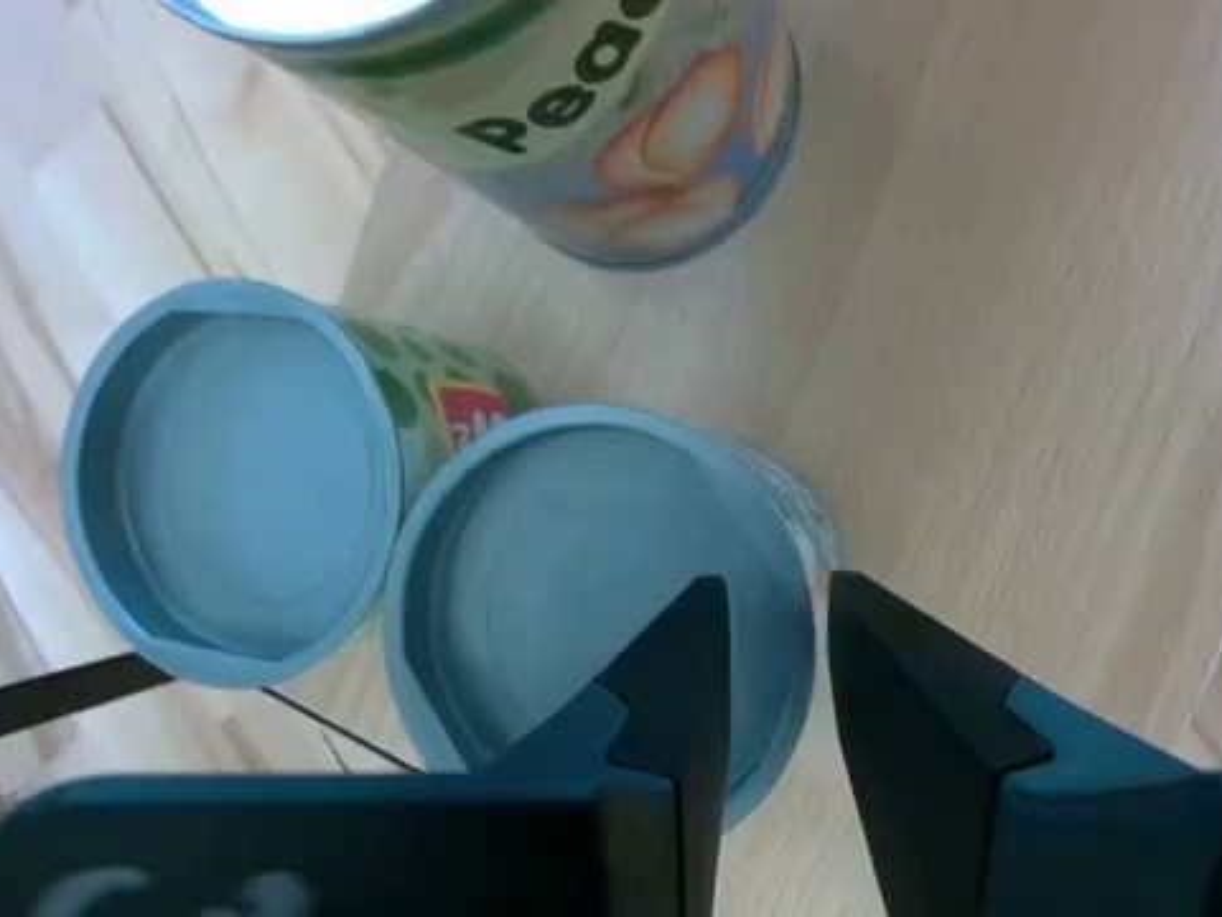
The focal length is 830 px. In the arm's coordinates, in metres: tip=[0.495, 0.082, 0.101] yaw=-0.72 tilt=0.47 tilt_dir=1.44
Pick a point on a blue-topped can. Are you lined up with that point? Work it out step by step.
Blue-topped can: pixel (589, 574)
Going straight down, the gripper lands at: (775, 609)
Gap right in the picture ~ -0.028 m
Gap up in the picture ~ 0.003 m
Picture right, in the arm's axes = (cos(yaw), sin(yaw)) = (cos(-0.72), sin(-0.72)) = (0.752, -0.659)
Picture up, in the arm's axes = (-sin(yaw), cos(yaw)) = (0.659, 0.752)
Move = gap right * picture right + gap up * picture up = -0.028 * (0.752, -0.659) + 0.003 * (0.659, 0.752) = (-0.019, 0.021) m
Goal = tip + move = (0.495, 0.082) + (-0.019, 0.021) = (0.476, 0.103) m
Distance to move = sqrt((-0.019)**2 + 0.021**2) = 0.028 m
Lined up (within 0.02 m)? 0.028 >= 0.02, so no
